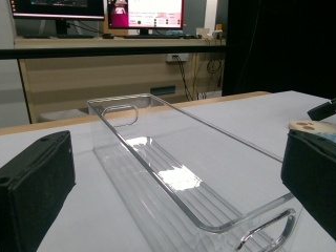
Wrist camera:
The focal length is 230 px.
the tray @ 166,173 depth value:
0.281 m
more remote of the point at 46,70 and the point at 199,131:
the point at 46,70
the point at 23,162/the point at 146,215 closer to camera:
the point at 23,162
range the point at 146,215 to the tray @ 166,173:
0.083 m
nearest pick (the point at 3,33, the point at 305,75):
the point at 3,33
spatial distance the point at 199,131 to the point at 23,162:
0.206 m
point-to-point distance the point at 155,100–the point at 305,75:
1.445 m
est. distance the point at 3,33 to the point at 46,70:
0.270 m
